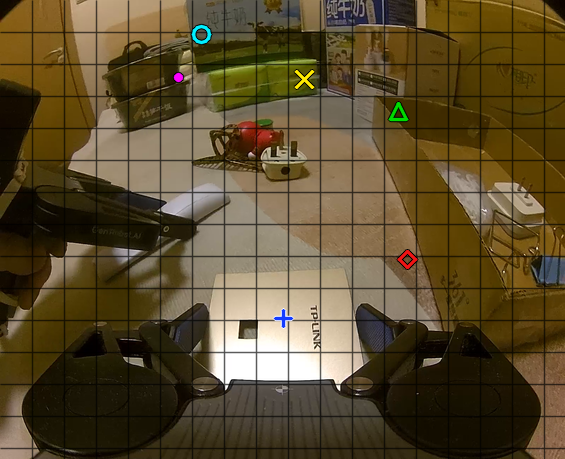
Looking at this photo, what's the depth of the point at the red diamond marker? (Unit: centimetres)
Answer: The distance between the lens and the point at the red diamond marker is 18.6 centimetres.
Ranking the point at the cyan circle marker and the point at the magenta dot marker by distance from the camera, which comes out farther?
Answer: Between the point at the cyan circle marker and the point at the magenta dot marker, the one lying at greater depth is the point at the magenta dot marker.
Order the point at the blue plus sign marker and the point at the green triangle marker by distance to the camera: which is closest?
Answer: Out of the point at the blue plus sign marker and the point at the green triangle marker, closest to the camera is the point at the blue plus sign marker.
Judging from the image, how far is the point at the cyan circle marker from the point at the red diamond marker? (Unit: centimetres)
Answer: In the real scene, the point at the cyan circle marker and the point at the red diamond marker are separated by 61.1 centimetres, point to point.
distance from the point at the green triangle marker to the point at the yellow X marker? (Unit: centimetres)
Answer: The 3D distance between the point at the green triangle marker and the point at the yellow X marker comes to 31.8 centimetres.
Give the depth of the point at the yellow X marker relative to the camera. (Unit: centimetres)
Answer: The camera depth at the point at the yellow X marker is 54.3 centimetres.
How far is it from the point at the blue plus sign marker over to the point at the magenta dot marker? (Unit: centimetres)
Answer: Taking depth into account, the point at the blue plus sign marker and the point at the magenta dot marker are 66.4 centimetres apart.
